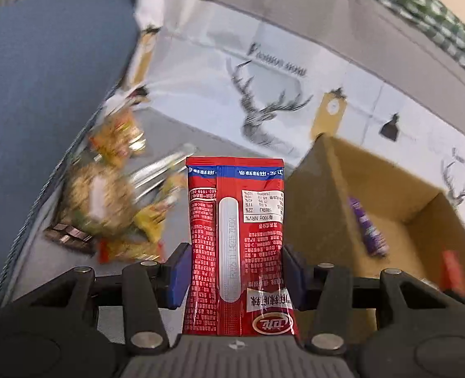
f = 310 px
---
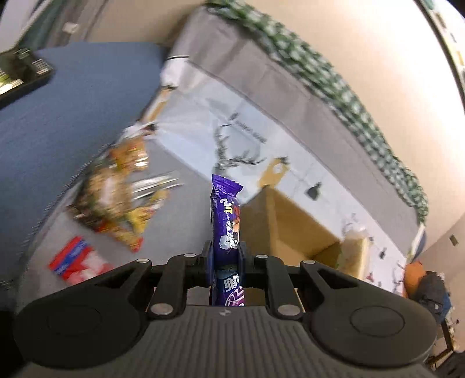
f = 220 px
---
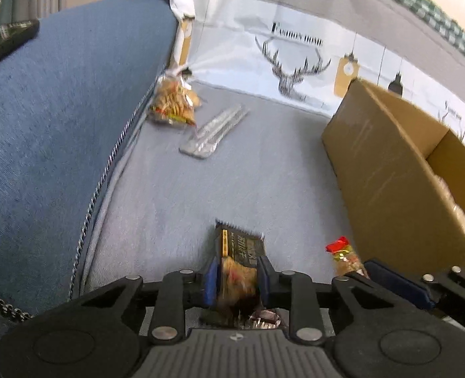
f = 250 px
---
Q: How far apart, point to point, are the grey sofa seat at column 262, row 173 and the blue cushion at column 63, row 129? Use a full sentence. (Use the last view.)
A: As the crow flies, the grey sofa seat at column 262, row 173 to the blue cushion at column 63, row 129 is 23.5 centimetres.
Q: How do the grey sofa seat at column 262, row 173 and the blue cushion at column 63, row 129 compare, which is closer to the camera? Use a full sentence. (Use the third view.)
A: Between the grey sofa seat at column 262, row 173 and the blue cushion at column 63, row 129, the one closer to the camera is the blue cushion.
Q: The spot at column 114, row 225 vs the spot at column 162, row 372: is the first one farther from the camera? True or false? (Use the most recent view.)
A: true
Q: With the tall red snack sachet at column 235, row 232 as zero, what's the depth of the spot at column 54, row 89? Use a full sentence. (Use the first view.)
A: The camera's distance to the spot at column 54, row 89 is greater than its distance to the tall red snack sachet at column 235, row 232 by 10.6 centimetres.
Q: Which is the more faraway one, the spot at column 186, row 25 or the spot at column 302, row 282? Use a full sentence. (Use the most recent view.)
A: From the camera's viewpoint, the farther of the spot at column 186, row 25 and the spot at column 302, row 282 is the spot at column 186, row 25.
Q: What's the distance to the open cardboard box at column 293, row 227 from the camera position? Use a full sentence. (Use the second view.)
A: Relative to the camera, the open cardboard box at column 293, row 227 sits at a depth of 50.0 centimetres.
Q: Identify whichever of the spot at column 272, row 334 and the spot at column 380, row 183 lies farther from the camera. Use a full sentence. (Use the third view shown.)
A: Checking the spot at column 272, row 334 against the spot at column 380, row 183, the farther from the camera turns out to be the spot at column 380, row 183.
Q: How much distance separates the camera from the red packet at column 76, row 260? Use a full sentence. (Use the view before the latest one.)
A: In camera coordinates, the red packet at column 76, row 260 has a depth of 20.7 centimetres.
